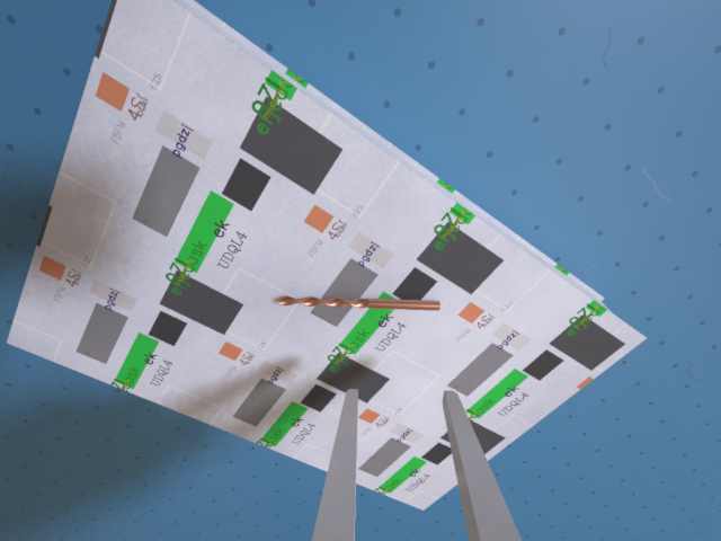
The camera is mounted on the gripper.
The sideways correction needed to align the end effector with the book at 295,212 is 2.9 cm left.
As shown by the wrist cam, the gripper reaches the surface at 418,463 in aim by moving down.
Relative to my fingers, the surface at 418,463 is on my right.
The fingertips would draw level with the book at 295,212 after a forward move of 2.7 cm.
Relative to my fingers, the surface at 343,299 is on my left.
Seen from the wrist camera, the drill bit at 364,303 is offset from the fingertips by 1.0 cm left.
For the TCP to aim directly at the surface at 49,506, the required in-plane correction is 18.2 cm left and 13.8 cm down.
